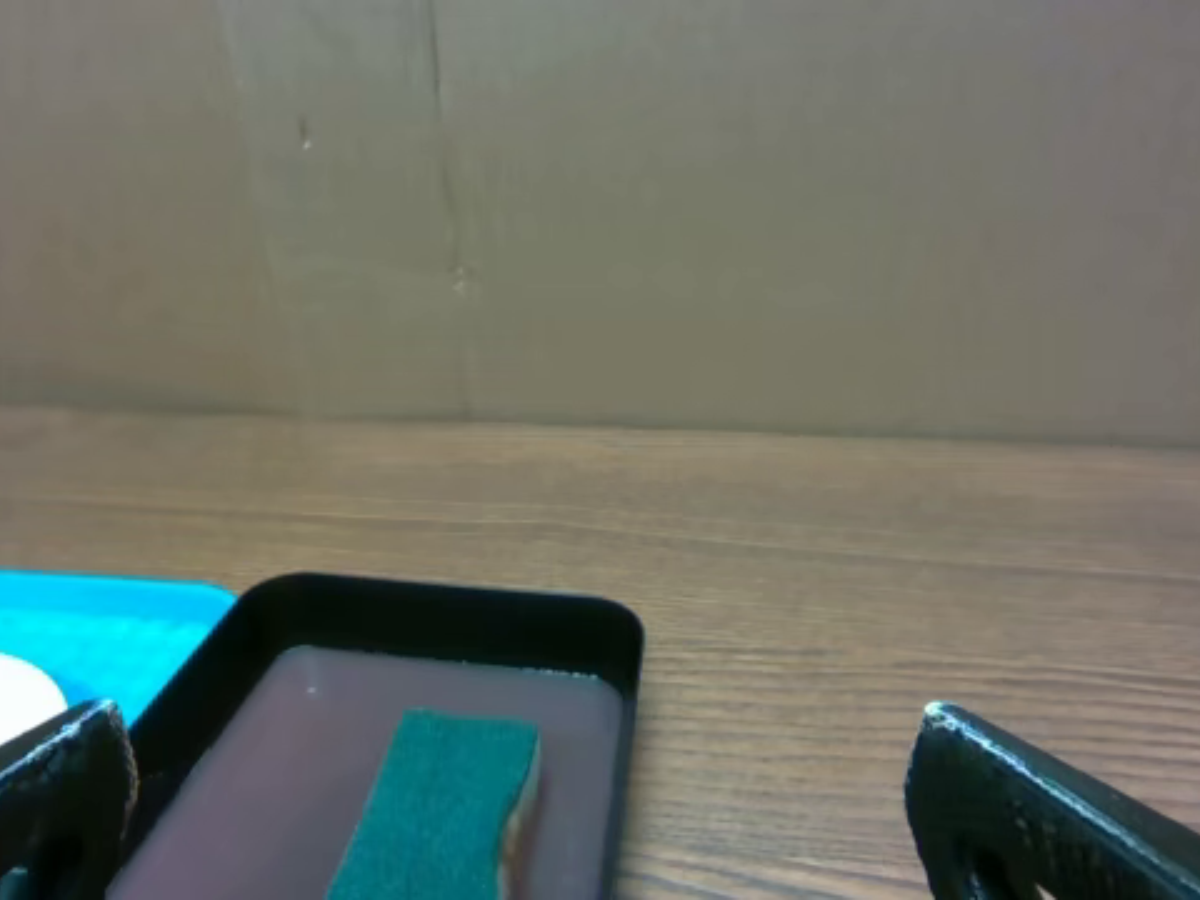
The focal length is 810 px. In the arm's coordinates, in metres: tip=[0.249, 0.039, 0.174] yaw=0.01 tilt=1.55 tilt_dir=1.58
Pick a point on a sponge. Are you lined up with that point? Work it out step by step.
Sponge: at (431, 851)
Spot straight below the gripper: below the image
Error right in the image: about -0.034 m
Error up in the image: about 0.105 m
Image right, in the arm's axes = (cos(yaw), sin(yaw)) = (cos(0.01), sin(0.01)) = (1.000, 0.010)
Image up, in the arm's axes = (-sin(yaw), cos(yaw)) = (-0.010, 1.000)
Move = error right * image right + error up * image up = -0.034 * (1.000, 0.010) + 0.105 * (-0.010, 1.000) = (-0.035, 0.105) m
Goal = tip + move = (0.249, 0.039) + (-0.035, 0.105) = (0.214, 0.144) m
Length of the move = sqrt((-0.035)^2 + 0.105^2) = 0.111 m
Lined up (within 0.02 m)? 0.111 >= 0.02, so no
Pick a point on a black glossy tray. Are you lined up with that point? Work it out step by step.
Black glossy tray: at (336, 651)
Spot straight below the gripper: below the image
Error right in the image: about -0.097 m
Error up in the image: about 0.240 m
Image right, in the arm's axes = (cos(yaw), sin(yaw)) = (cos(0.01), sin(0.01)) = (1.000, 0.010)
Image up, in the arm's axes = (-sin(yaw), cos(yaw)) = (-0.010, 1.000)
Move = error right * image right + error up * image up = -0.097 * (1.000, 0.010) + 0.240 * (-0.010, 1.000) = (-0.099, 0.239) m
Goal = tip + move = (0.249, 0.039) + (-0.099, 0.239) = (0.150, 0.278) m
Length of the move = sqrt((-0.099)^2 + 0.239^2) = 0.259 m
Lined up (within 0.02 m)? 0.259 >= 0.02, so no
